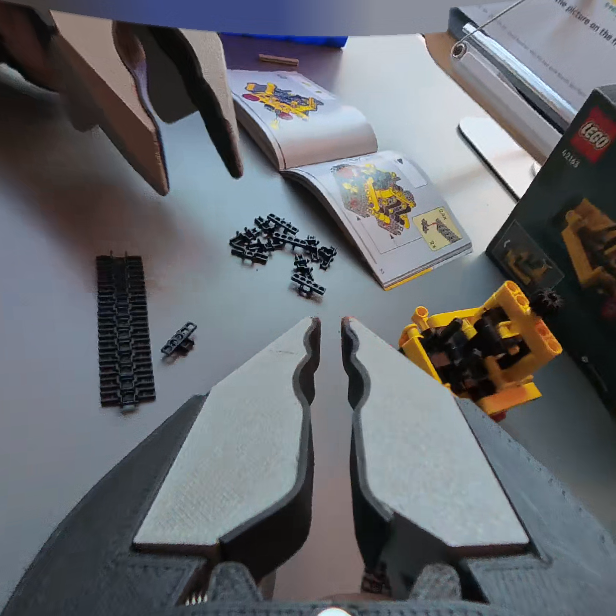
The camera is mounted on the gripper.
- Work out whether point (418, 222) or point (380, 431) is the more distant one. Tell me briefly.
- Point (418, 222) is further away.
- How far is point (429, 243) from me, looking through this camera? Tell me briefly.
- Its depth is about 0.290 m.
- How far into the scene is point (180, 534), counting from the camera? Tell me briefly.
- Depth: 0.062 m.
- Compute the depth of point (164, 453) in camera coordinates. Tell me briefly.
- Roughly 0.079 m from the viewpoint.
